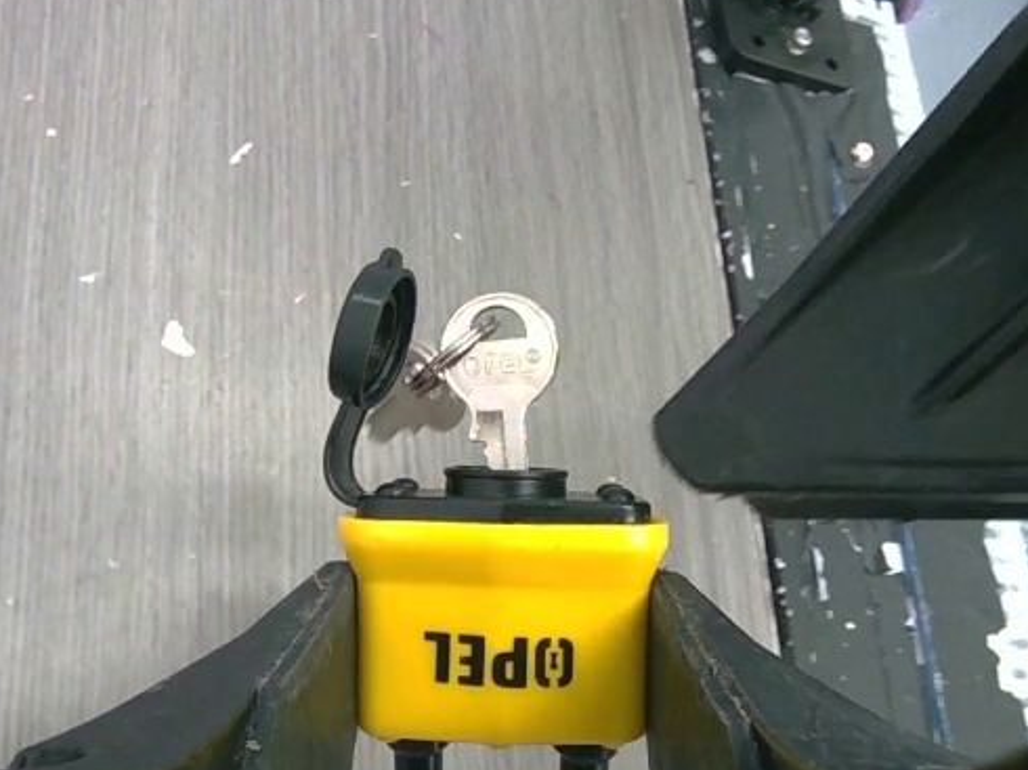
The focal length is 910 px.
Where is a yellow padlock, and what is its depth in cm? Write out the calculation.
Pixel: (504, 567)
Endpoints: (497, 745), (505, 471)
Size in the image = √((505 - 497)² + (745 - 471)²) = 274 px
True size ≈ 4.0 cm
Distance from the camera = focal length × true size / size in the image = 910 × 4.0 / 274 = 13.3 cm
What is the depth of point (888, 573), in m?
0.330
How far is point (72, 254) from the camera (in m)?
0.241
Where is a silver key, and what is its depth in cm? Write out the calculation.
Pixel: (504, 370)
Endpoints: (447, 381), (548, 381)
Size in the image = 548 - 447 = 101 px
True size ≈ 1.6 cm
Distance from the camera = focal length × true size / size in the image = 910 × 1.6 / 101 = 14.4 cm
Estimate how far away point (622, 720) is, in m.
0.132
